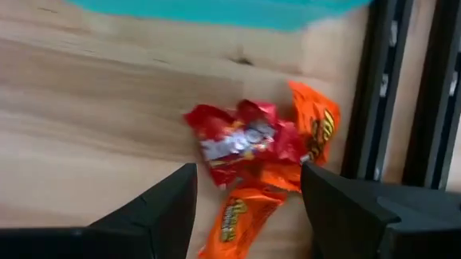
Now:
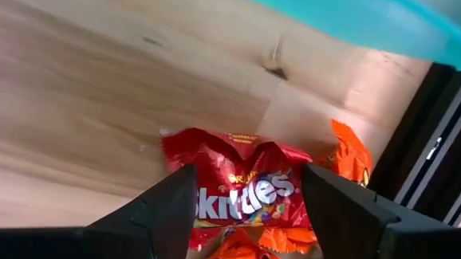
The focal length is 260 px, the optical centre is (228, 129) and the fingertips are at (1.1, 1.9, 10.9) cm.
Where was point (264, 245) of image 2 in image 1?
[265, 183]
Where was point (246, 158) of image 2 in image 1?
[235, 117]
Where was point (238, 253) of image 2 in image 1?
[246, 190]
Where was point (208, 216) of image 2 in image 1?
[217, 156]
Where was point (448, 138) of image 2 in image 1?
[393, 77]
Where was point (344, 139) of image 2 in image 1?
[301, 91]
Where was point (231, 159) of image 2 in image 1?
[226, 120]
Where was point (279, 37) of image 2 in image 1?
[237, 40]
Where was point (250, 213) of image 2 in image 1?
[242, 149]
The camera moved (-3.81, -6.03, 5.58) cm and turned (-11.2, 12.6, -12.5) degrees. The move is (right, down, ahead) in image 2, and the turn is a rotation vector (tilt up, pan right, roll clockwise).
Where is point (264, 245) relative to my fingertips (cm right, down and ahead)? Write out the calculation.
Same point in image 1: (265, 183)
Lens distortion: small
Corrected for the turn = (265, 183) rotated by (11.2, -12.6, 12.5) degrees = (201, 132)
Shift in y = 132 - 245 = -113 px
Pixels from centre = 132 - 129 = 3 px
Depth = (focal length · move down - pixels from centre · move ahead) / shift = (260 · (-6.03) - 3 · 5.58) / (-113) = (-1567.8 - 16.74) / (-113) = -1584.54 / (-113) = 14.0 cm
Right of the camera = (x - centre x) · depth / focal length = (264 - 228) · 14.0 / 260 = 1.9 cm
Down from the camera = (y - centre y) · depth / focal length = (245 - 129) · 14.0 / 260 = 6.2 cm
Offset = (right, down, depth) - fingertips = (1.9, 6.2, 14.0) - (1.1, 1.9, 10.9) = (0.8, 4.3, 3.1) cm
Would closing now pinch that exact spot? no
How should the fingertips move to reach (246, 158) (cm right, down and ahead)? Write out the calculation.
Same point in image 1: (235, 117)
Lens distortion: small
Corrected for the turn = (235, 117) rotated by (11.2, -12.6, 12.5) degrees = (185, 60)
Shift in y = 60 - 158 = -98 px
Pixels from centre = 60 - 129 = -69 px
Depth = (focal length · move down - pixels from centre · move ahead) / shift = (260 · (-6.03) - (-69) · 5.58) / (-98) = (-1567.8 - (-385.02)) / (-98) = -1182.78 / (-98) = 12.1 cm
Right of the camera = (x - centre x) · depth / focal length = (246 - 228) · 12.1 / 260 = 0.8 cm
Down from the camera = (y - centre y) · depth / focal length = (158 - 129) · 12.1 / 260 = 1.3 cm
Offset = (right, down, depth) - fingertips = (0.8, 1.3, 12.1) - (1.1, 1.9, 10.9) = (-0.3, -0.6, 1.2) cm
Would closing now pinch that exact spot? maybe
